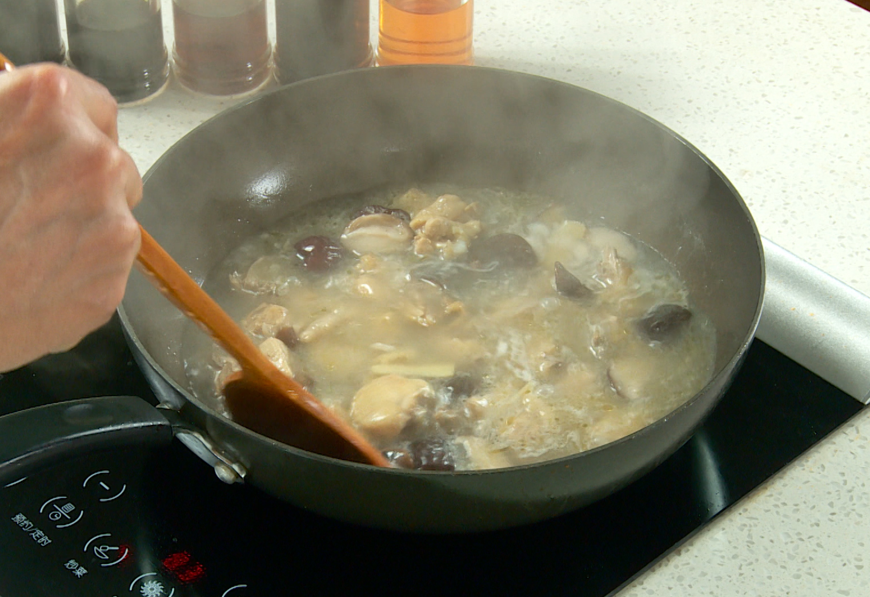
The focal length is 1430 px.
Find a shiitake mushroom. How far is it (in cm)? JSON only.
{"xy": [503, 252], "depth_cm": 72.1}
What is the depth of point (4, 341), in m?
0.472
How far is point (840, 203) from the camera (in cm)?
73.2
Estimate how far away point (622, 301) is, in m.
0.705
